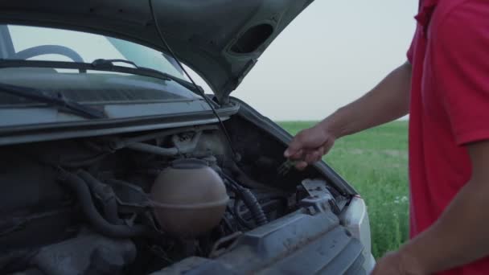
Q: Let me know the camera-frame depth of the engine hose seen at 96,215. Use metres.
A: approx. 1.601 metres
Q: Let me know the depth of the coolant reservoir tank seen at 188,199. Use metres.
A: approx. 1.579 metres
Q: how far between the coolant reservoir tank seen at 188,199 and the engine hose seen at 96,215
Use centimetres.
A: approx. 21.5 centimetres
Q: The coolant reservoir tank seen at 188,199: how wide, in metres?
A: approx. 0.171 metres
